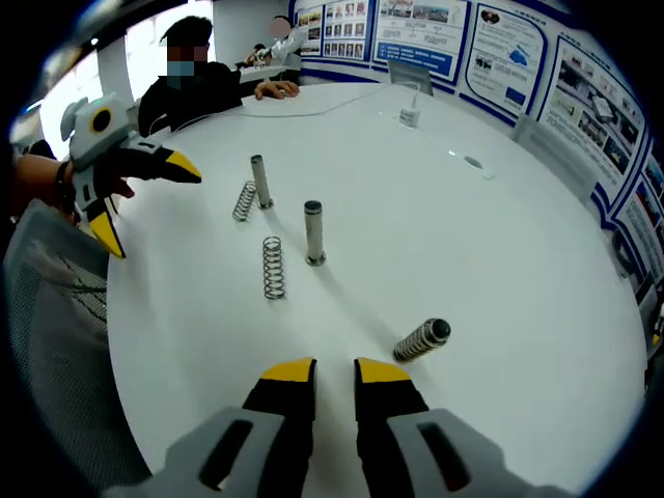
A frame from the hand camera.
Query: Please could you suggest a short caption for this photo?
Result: Grippers over pins and springs
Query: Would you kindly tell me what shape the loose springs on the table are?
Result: Coiled, like a helix
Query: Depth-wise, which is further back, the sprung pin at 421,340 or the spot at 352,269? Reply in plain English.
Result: Measured from the camera, the farther of the sprung pin at 421,340 and the spot at 352,269 is the spot at 352,269.
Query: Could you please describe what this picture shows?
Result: A gripper with yellow-tipped fingers faces a white table holding metal pins and springs, while a second gripper is held at the left and people and wall posters are visible in the background.
